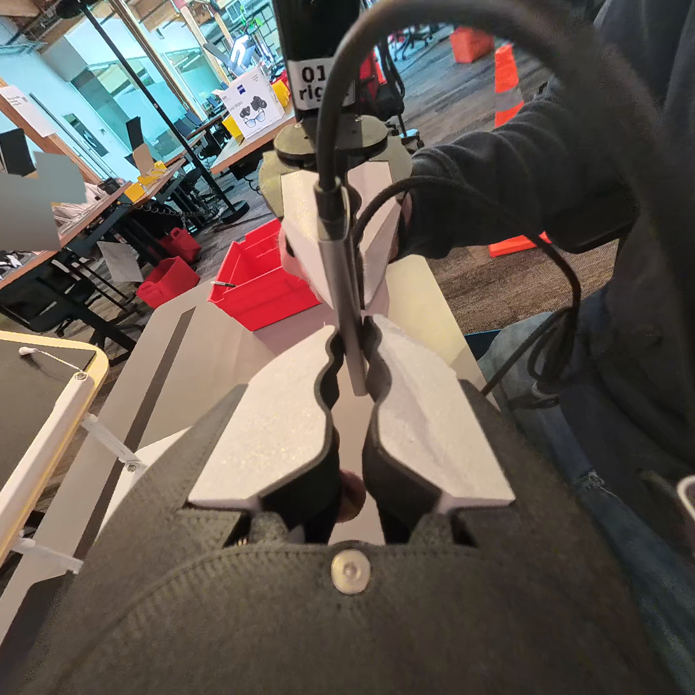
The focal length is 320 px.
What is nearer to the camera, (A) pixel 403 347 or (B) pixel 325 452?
(B) pixel 325 452

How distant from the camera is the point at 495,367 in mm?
416

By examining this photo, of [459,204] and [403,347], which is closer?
[403,347]

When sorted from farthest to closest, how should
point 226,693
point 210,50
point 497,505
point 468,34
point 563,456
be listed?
point 468,34, point 210,50, point 563,456, point 497,505, point 226,693

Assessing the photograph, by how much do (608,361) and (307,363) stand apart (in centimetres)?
30.7

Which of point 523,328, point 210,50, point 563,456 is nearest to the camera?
point 563,456

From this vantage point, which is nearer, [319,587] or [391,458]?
[319,587]

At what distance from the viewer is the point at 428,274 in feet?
1.648

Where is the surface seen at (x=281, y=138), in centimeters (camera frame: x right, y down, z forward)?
(-4.2, -13.3, 20.5)

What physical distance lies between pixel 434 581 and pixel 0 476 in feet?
1.449

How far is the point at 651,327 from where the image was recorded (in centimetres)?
23.0

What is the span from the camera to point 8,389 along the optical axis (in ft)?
1.218

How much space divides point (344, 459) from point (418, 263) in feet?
1.109

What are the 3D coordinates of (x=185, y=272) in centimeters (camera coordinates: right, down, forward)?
(-143.3, -65.8, 285.8)

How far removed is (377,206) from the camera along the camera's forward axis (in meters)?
0.159

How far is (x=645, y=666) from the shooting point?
0.137ft

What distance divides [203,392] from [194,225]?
4391 millimetres

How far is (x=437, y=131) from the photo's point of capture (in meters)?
2.733

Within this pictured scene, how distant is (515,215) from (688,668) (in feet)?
1.150

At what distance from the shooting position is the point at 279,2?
0.521ft

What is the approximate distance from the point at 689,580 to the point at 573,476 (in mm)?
94

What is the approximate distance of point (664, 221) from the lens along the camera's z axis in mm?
47

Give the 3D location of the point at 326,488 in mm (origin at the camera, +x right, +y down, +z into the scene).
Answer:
(-5, 33, 73)
